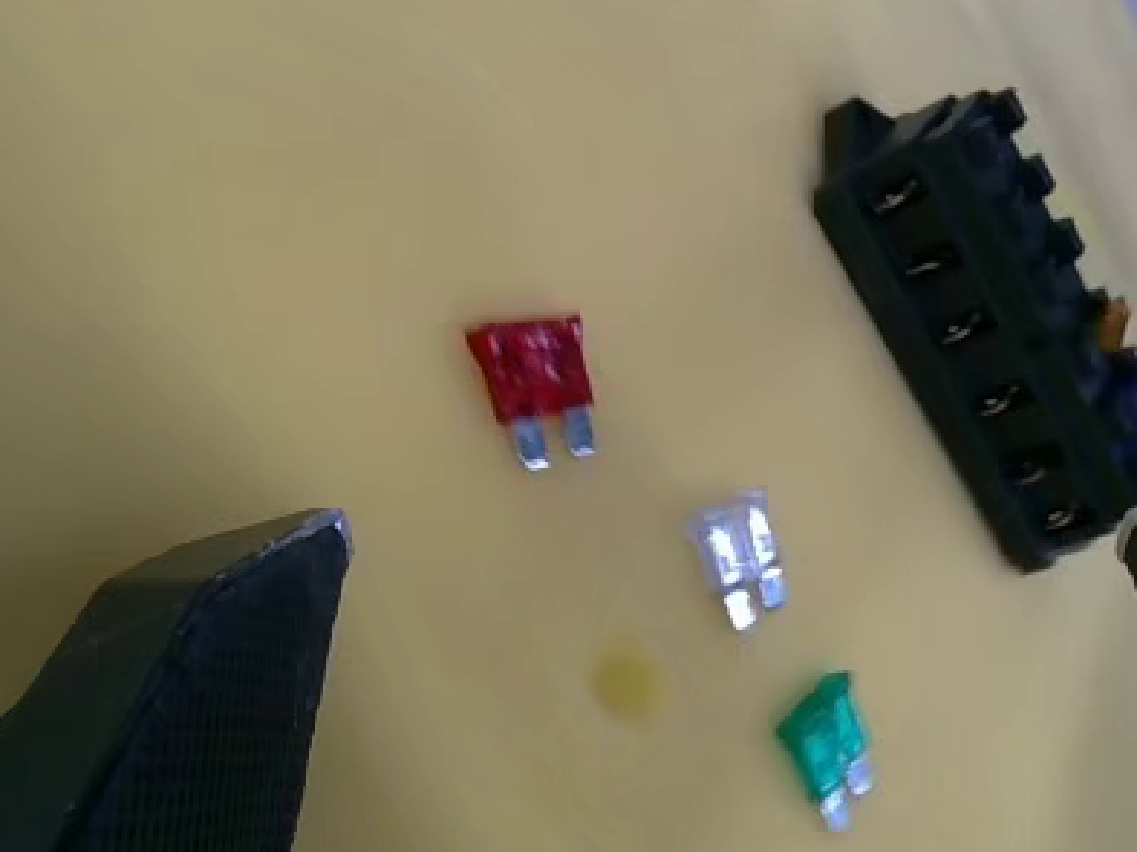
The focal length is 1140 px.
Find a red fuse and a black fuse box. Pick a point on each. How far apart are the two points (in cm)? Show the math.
Red fuse: at (529, 362), depth: about 14.8 cm
Black fuse box: at (947, 238), depth: about 22.5 cm
Gap across the image: about 8.2 cm
Depth gap = 22.5 - 14.8 = 7.7 cm
Distance = sqrt(gap across the image^2 + depth gap^2) = sqrt(8.2^2 + 7.7^2) = 11.2 cm
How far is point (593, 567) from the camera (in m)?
0.148
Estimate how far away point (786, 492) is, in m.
0.187
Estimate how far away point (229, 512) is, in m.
0.109
